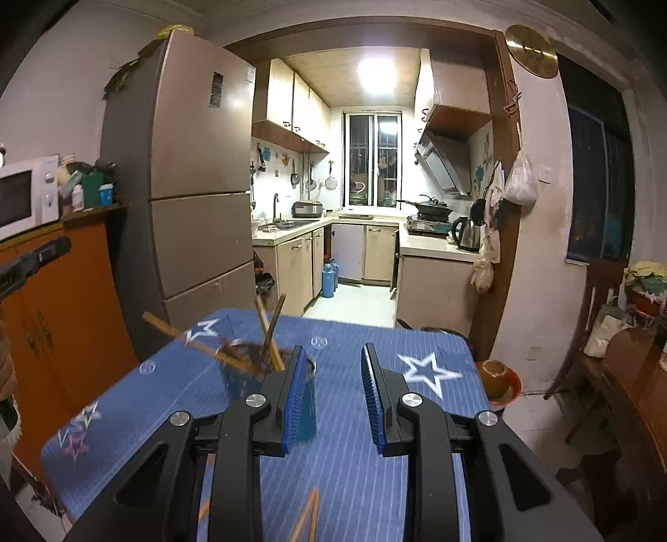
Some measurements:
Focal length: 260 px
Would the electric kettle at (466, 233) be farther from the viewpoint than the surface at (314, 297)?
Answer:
no
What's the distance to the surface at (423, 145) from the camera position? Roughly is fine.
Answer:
2.0 m
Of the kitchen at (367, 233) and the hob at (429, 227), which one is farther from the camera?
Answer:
the kitchen
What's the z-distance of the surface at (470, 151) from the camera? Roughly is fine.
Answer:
1.6 m
